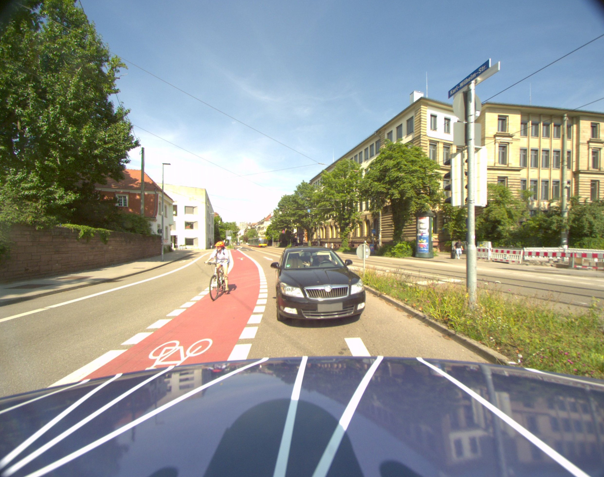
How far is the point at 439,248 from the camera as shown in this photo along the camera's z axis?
28693mm

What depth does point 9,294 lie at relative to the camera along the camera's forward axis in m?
7.74

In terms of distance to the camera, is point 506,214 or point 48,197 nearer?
point 48,197

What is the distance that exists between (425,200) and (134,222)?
27301 millimetres

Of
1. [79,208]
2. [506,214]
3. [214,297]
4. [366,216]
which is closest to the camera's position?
[214,297]

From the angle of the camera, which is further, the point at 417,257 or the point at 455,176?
the point at 417,257

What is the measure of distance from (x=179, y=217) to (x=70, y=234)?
39.8 metres

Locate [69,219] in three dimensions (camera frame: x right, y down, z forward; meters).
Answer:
(-16.76, -1.31, 16.40)

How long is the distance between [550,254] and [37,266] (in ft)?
91.9

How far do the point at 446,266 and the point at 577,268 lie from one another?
681 centimetres

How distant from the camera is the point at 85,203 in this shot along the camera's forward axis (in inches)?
680

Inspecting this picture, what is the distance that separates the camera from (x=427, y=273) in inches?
444

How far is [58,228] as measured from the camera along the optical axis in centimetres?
1125

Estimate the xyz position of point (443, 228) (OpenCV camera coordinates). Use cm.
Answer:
(1767, -126, 2736)

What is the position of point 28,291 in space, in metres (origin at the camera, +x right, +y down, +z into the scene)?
(-9.80, 1.93, 8.09)

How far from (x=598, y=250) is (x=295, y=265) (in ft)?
85.6

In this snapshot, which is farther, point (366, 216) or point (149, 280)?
point (366, 216)

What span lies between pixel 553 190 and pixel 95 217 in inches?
2104

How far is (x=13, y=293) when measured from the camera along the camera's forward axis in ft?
25.6

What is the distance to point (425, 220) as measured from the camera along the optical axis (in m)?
21.0

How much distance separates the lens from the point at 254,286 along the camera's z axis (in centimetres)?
882

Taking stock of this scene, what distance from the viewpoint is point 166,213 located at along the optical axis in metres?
33.3

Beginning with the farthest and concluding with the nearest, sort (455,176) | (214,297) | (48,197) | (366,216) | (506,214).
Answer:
(366,216) > (506,214) > (48,197) > (214,297) > (455,176)
